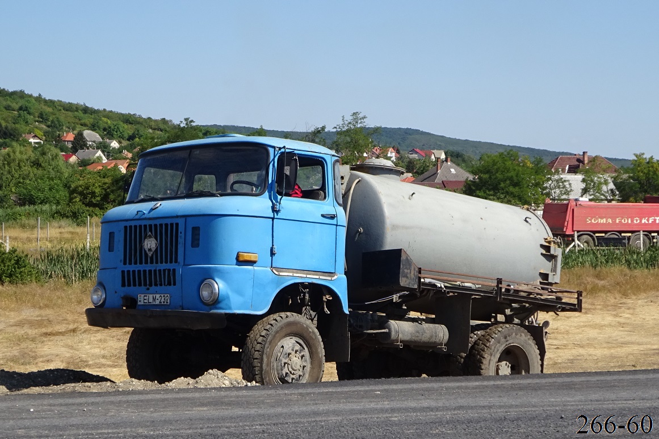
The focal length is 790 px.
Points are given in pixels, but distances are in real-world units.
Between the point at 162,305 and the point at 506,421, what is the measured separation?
3.78m

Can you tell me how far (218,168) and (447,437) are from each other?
14.2 feet

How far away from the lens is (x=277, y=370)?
26.5 feet

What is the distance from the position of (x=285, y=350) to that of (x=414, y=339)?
2284 millimetres

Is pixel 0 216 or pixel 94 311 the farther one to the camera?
pixel 0 216

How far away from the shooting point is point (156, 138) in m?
38.4

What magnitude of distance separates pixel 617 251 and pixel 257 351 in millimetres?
29026

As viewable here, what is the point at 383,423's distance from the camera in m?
5.70

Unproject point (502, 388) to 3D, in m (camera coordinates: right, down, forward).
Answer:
(1.74, 1.71, 7.96)

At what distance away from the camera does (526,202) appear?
7181 cm

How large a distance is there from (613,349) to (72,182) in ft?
213

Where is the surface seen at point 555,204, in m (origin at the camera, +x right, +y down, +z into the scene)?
(11.31, -0.75, 39.47)

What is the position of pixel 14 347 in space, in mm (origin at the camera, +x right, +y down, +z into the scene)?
(-6963, 2842, 17422)

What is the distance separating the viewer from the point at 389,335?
9.47 m

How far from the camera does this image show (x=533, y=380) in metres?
8.75

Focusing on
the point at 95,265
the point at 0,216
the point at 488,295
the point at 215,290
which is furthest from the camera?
the point at 0,216

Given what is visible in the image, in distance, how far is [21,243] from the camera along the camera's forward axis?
37781 mm

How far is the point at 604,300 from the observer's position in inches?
1046

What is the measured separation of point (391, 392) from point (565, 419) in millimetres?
1959

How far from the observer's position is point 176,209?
8094 mm

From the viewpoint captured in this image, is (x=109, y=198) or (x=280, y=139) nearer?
(x=280, y=139)

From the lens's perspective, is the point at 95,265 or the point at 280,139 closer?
the point at 280,139

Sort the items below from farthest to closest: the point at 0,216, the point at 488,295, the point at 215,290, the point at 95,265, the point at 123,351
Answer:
the point at 0,216
the point at 95,265
the point at 123,351
the point at 488,295
the point at 215,290
